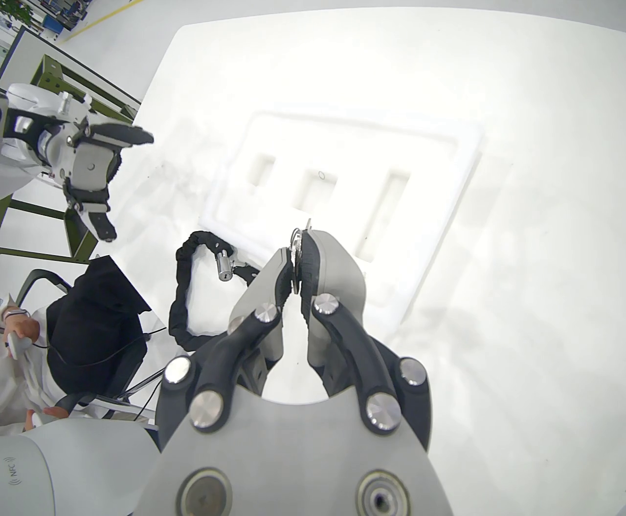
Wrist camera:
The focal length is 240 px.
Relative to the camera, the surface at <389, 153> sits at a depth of 24.0 cm.
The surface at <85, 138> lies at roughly 24.3 cm from the camera.
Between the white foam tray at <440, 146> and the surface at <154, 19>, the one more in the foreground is the white foam tray at <440, 146>.
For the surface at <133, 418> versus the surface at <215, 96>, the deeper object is the surface at <133, 418>.
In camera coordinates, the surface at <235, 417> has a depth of 5.9 cm.
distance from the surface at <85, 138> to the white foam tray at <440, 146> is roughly 37.1 cm
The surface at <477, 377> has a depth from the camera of 20.8 cm.
